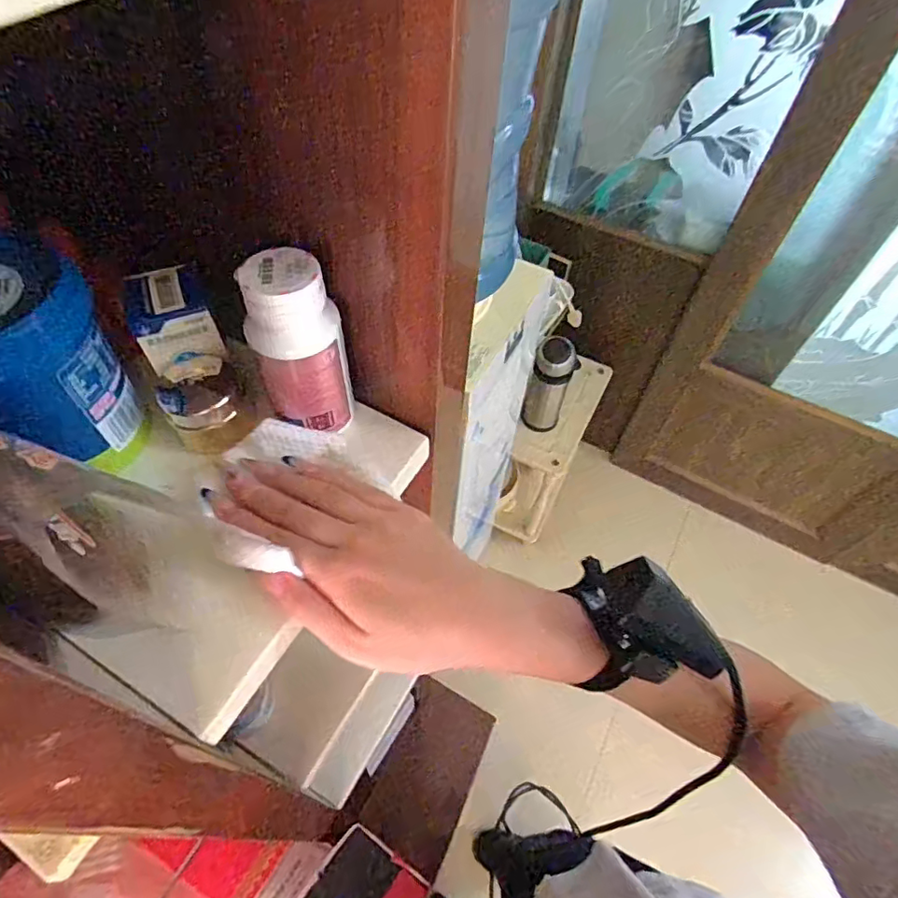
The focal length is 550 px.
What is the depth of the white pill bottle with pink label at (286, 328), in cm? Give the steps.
Endpoints: (279, 246), (308, 428)
Actual size ≈ 10.0 cm
Size in the image = √((308 - 279)² + (428 - 246)²) = 184 px
Depth = focal length · actual size / size in the image = 550 · 10.0 / 184 = 29.9 cm
